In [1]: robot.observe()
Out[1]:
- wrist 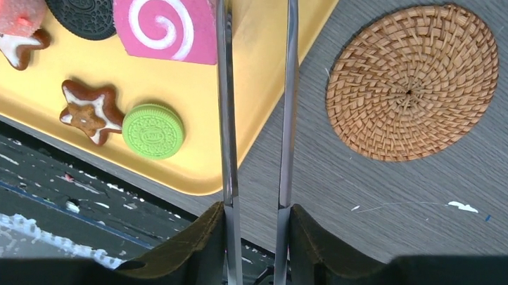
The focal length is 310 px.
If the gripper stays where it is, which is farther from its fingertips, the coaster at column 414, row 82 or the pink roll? The pink roll.
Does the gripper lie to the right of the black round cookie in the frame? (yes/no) Yes.
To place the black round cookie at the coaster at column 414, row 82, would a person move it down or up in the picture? Down.
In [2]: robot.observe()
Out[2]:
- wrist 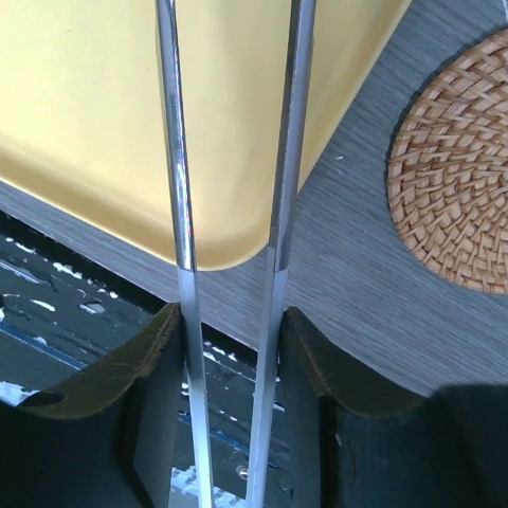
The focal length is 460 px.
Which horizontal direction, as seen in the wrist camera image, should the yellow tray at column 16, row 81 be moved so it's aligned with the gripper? Right.
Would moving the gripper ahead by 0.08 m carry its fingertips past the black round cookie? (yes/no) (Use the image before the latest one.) No.
